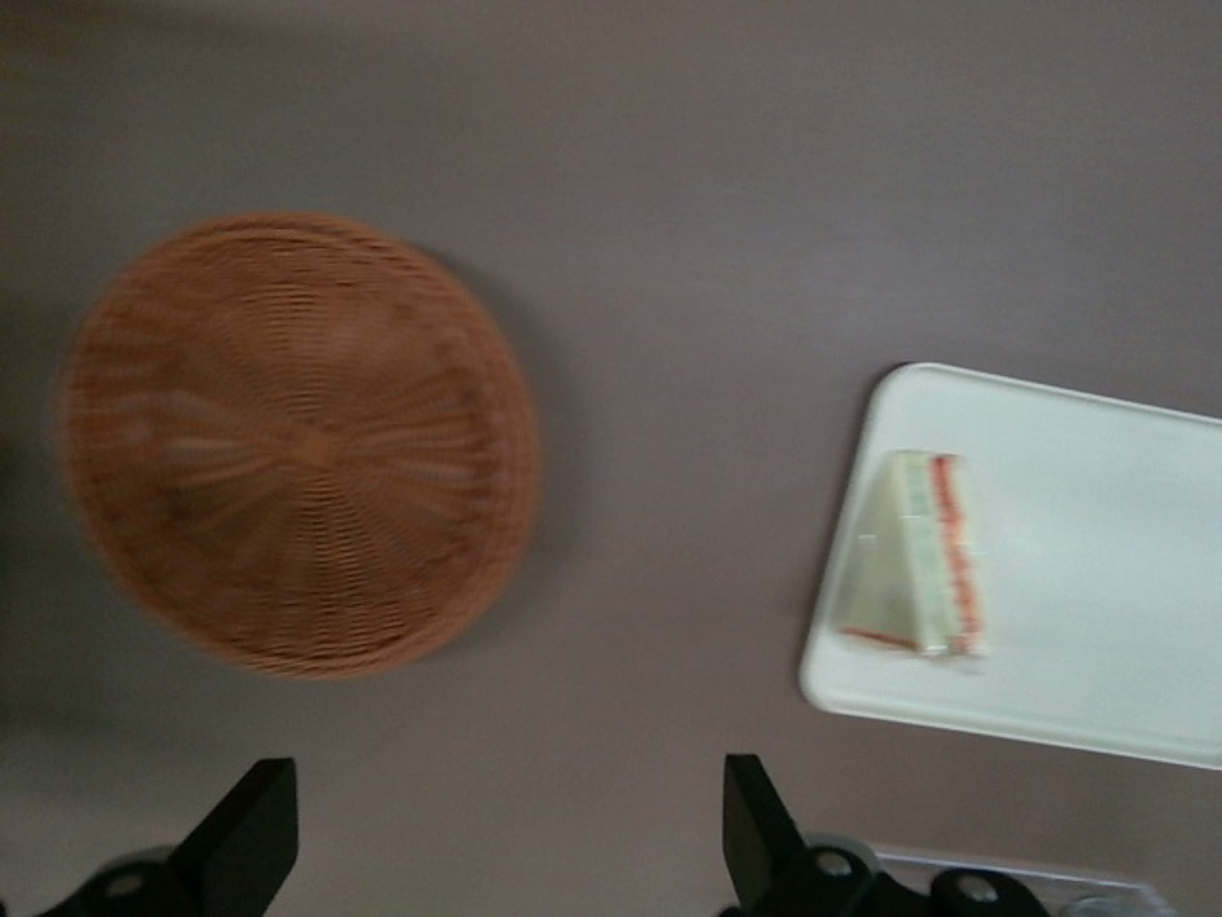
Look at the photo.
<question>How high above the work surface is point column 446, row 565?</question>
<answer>Its height is 2.6cm.</answer>
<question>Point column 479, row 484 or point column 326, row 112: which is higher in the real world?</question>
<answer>It's point column 479, row 484.</answer>
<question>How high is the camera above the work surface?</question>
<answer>The camera is at 50.3cm.</answer>
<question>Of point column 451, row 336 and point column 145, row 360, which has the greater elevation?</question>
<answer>It's point column 451, row 336.</answer>
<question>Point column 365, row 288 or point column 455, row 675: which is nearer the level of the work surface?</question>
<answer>It's point column 455, row 675.</answer>
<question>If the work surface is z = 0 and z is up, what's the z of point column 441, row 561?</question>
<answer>Its height is 2.2cm.</answer>
